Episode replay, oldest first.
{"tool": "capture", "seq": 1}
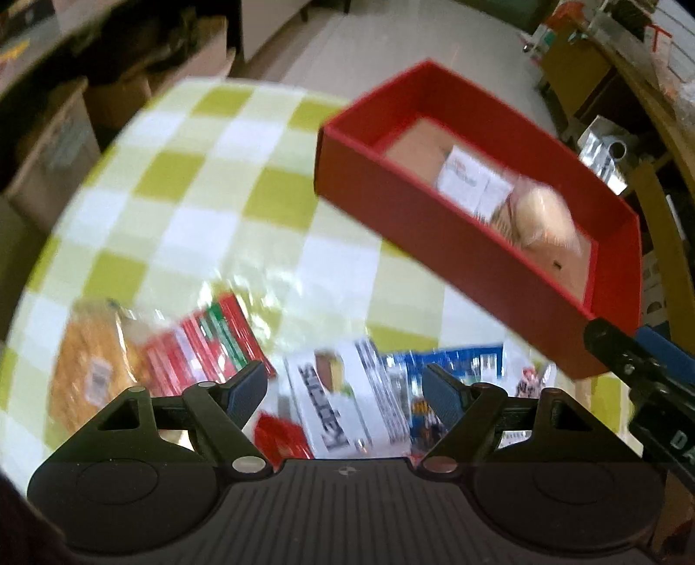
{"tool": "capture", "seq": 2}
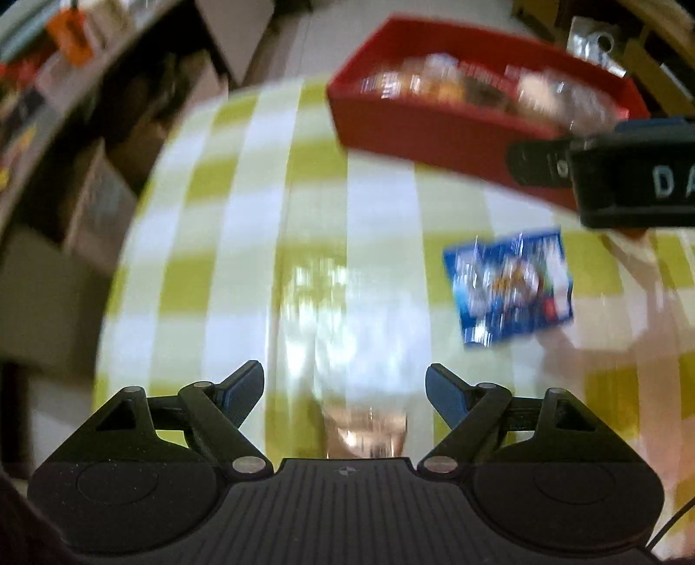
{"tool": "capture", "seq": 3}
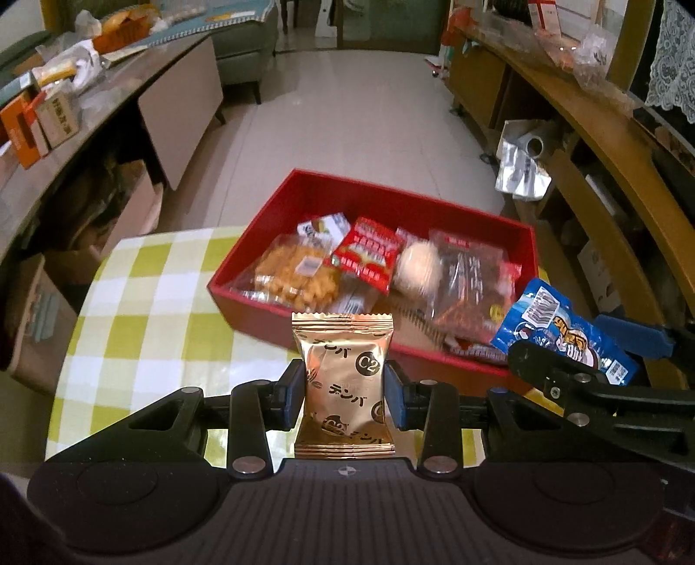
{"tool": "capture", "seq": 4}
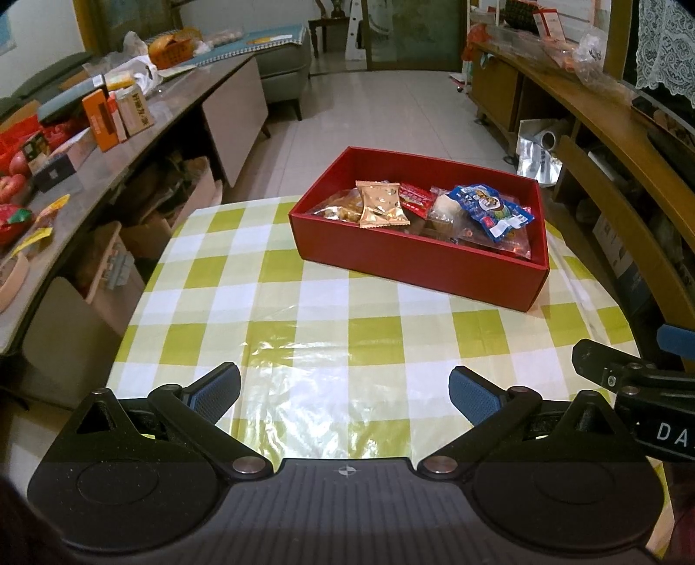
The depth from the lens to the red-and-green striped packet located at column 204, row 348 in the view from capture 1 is 19 cm.
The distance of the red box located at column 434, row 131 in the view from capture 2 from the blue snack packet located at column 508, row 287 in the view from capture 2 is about 12 cm.
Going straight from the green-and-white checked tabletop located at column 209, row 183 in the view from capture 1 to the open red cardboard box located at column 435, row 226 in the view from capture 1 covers 18 cm.
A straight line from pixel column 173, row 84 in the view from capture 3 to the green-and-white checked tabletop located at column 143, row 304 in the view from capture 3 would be 64 cm long.
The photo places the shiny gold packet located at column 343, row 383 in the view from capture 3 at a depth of 15 cm.
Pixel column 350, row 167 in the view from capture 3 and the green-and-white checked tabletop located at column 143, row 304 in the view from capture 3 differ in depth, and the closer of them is the green-and-white checked tabletop located at column 143, row 304 in the view from capture 3.
